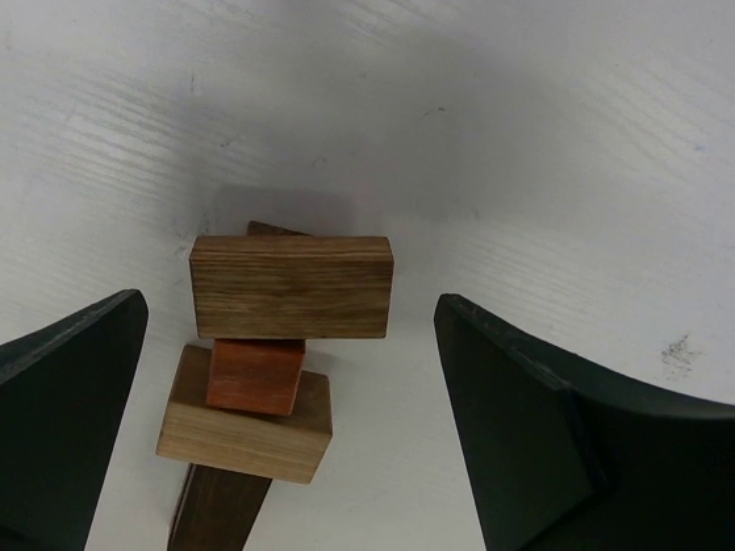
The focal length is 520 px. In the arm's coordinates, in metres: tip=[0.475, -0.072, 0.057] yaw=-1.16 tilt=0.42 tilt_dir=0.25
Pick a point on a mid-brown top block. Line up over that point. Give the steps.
Mid-brown top block: at (291, 288)
Spot straight below the gripper: (289, 296)
Gap right in the image ≈ 0.001 m
Gap up in the image ≈ 0.003 m
Image right, in the arm's axes = (cos(yaw), sin(yaw)) = (cos(-1.16), sin(-1.16)) = (0.399, -0.917)
Image up, in the arm's axes = (-sin(yaw), cos(yaw)) = (0.917, 0.399)
Move = gap right · image right + gap up · image up = 0.001 · (0.399, -0.917) + 0.003 · (0.917, 0.399) = (0.003, 0.000) m
New position = tip + move = (0.475, -0.072) + (0.003, 0.000) = (0.478, -0.072) m
Distance to move = √(0.003² + 0.000²) = 0.003 m
Lined up before moving (within 0.02 m)? 0.003 < 0.02, so yes
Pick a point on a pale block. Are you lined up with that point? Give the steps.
Pale block: at (246, 426)
Spot straight below the gripper: (289, 296)
Gap right in the image ≈ -0.015 m
Gap up in the image ≈ -0.055 m
Image right, in the arm's axes = (cos(yaw), sin(yaw)) = (cos(-1.16), sin(-1.16)) = (0.399, -0.917)
Image up, in the arm's axes = (-sin(yaw), cos(yaw)) = (0.917, 0.399)
Move = gap right · image right + gap up · image up = -0.015 · (0.399, -0.917) + (-0.055) · (0.917, 0.399) = (-0.056, -0.008) m
New position = tip + move = (0.475, -0.072) + (-0.056, -0.008) = (0.419, -0.080) m
Distance to move = √((-0.056)² + (-0.008)²) = 0.057 m
Lined up (within 0.02 m)? 0.057 ≥ 0.02, so no
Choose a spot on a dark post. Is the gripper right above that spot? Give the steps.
Dark post: at (224, 518)
Spot straight below the gripper: (289, 296)
Gap right in the image ≈ -0.027 m
Gap up in the image ≈ -0.107 m
Image right, in the arm's axes = (cos(yaw), sin(yaw)) = (cos(-1.16), sin(-1.16)) = (0.399, -0.917)
Image up, in the arm's axes = (-sin(yaw), cos(yaw)) = (0.917, 0.399)
Move = gap right · image right + gap up · image up = -0.027 · (0.399, -0.917) + (-0.107) · (0.917, 0.399) = (-0.109, -0.018) m
New position = tip + move = (0.475, -0.072) + (-0.109, -0.018) = (0.366, -0.090) m
Distance to move = √((-0.109)² + (-0.018)²) = 0.110 m
Lined up (within 0.02 m)? 0.110 ≥ 0.02, so no
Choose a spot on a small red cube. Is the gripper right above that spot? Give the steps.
Small red cube: at (255, 375)
Spot straight below the gripper: (289, 296)
Gap right in the image ≈ -0.011 m
Gap up in the image ≈ -0.031 m
Image right, in the arm's axes = (cos(yaw), sin(yaw)) = (cos(-1.16), sin(-1.16)) = (0.399, -0.917)
Image up, in the arm's axes = (-sin(yaw), cos(yaw)) = (0.917, 0.399)
Move = gap right · image right + gap up · image up = -0.011 · (0.399, -0.917) + (-0.031) · (0.917, 0.399) = (-0.033, -0.002) m
New position = tip + move = (0.475, -0.072) + (-0.033, -0.002) = (0.442, -0.074) m
Distance to move = √((-0.033)² + (-0.002)²) = 0.033 m
Lined up (within 0.02 m)? 0.033 ≥ 0.02, so no
